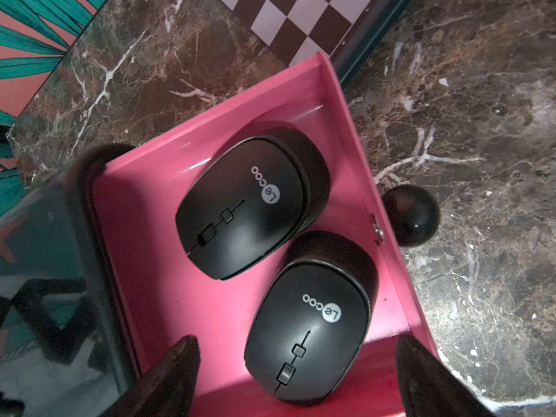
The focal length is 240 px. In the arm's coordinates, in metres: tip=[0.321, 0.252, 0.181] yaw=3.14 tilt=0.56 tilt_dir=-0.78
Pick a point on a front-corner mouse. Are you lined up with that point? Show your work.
Front-corner mouse: pixel (311, 322)
Spot straight below the gripper: (320, 311)
Gap right in the image ~ -0.005 m
Gap up in the image ~ -0.006 m
Image right, in the arm's axes = (cos(yaw), sin(yaw)) = (cos(3.14), sin(3.14)) = (-1.000, 0.002)
Image up, in the arm's axes = (-sin(yaw), cos(yaw)) = (-0.002, -1.000)
Move = gap right * image right + gap up * image up = -0.005 * (-1.000, 0.002) + (-0.006) * (-0.002, -1.000) = (0.005, 0.006) m
New position = tip + move = (0.321, 0.252) + (0.005, 0.006) = (0.326, 0.258) m
Distance to move = sqrt(0.005**2 + 0.006**2) = 0.008 m
Lined up (within 0.02 m)? 0.008 < 0.02, so yes
